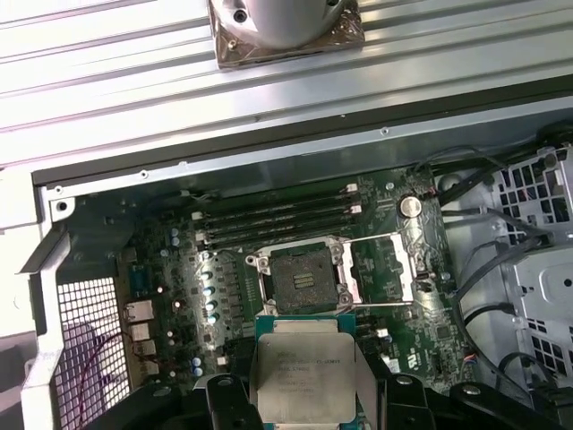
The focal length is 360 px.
Find the distance between the cpu cover at (380, 270) and the camera.
[A] 7.7cm
[B] 16.1cm
[C] 34.0cm
[D] 71.6cm
[C]
What's the depth of the surface at (312, 156) in this frame?
[A] 53.5cm
[B] 115.6cm
[C] 249.9cm
[D] 24.7cm
[D]
How far back from the lens is the green motherboard at (179, 296)?
[A] 34.2cm
[B] 64.6cm
[A]
Report the point-to-point distance between the green motherboard at (179, 296) and the surface at (281, 90).
[A] 36.7cm
[B] 86.8cm
[C] 56.4cm
[D] 23.8cm
[D]
Distance from camera: which is greater, the surface at (59, 82) or the surface at (115, 274)?
[A] the surface at (59, 82)
[B] the surface at (115, 274)
[A]
I need to know: is the surface at (46, 284) nearer the camera than the surface at (281, 90) is?
[A] No
[B] Yes
[B]
quick q: the surface at (354, 370) under 40cm from the cam?
[A] No
[B] Yes
[B]
How far into the scene is the surface at (300, 207), counting from the camera?
[A] 5.2cm
[B] 18.3cm
[C] 9.7cm
[D] 34.4cm
[D]
